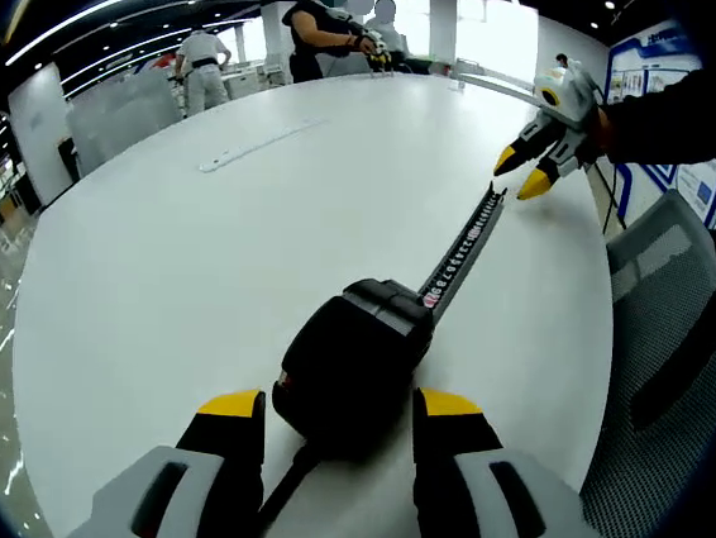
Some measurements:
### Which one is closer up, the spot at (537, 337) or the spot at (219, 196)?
the spot at (537, 337)

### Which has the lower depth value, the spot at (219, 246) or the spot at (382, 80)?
the spot at (219, 246)

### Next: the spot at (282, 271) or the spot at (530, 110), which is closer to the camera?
the spot at (282, 271)

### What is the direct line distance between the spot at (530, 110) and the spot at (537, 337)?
roughly 144.4 cm

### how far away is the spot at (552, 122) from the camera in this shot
roughly 24.8 cm

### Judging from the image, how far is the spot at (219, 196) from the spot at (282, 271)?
roughly 18.1 cm

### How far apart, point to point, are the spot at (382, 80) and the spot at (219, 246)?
roughly 126.3 cm

